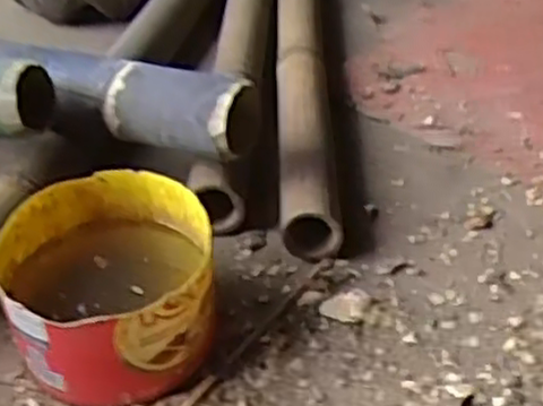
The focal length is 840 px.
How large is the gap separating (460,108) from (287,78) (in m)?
0.182

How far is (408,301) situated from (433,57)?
14.90 inches

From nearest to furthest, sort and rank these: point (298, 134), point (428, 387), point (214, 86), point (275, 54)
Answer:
point (428, 387), point (214, 86), point (298, 134), point (275, 54)

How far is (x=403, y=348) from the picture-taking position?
2.077ft

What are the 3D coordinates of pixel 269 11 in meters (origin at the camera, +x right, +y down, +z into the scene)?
(-0.001, -0.217, 0.964)

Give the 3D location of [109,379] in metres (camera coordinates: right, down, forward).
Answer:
(-0.112, 0.122, 0.593)

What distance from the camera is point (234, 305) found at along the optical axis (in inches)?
26.47

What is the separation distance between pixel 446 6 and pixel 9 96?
2.042 feet

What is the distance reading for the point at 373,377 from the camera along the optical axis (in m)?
0.616

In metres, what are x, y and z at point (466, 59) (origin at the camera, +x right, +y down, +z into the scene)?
(0.220, -0.162, 0.937)

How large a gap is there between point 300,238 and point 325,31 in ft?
1.139

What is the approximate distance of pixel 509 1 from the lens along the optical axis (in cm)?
105.0

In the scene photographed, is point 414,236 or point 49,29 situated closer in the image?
point 414,236

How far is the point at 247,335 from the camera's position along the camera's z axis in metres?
0.652

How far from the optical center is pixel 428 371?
2.012 ft

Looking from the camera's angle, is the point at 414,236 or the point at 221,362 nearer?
the point at 221,362

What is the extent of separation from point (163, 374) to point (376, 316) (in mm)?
170

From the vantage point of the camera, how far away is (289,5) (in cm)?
98.2

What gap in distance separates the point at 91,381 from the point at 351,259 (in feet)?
0.766

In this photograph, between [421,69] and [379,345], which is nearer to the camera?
[379,345]

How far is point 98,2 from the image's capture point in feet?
3.425

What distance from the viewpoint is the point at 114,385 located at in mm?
597

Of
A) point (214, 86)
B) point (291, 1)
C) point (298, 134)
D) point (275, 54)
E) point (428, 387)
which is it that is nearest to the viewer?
point (428, 387)
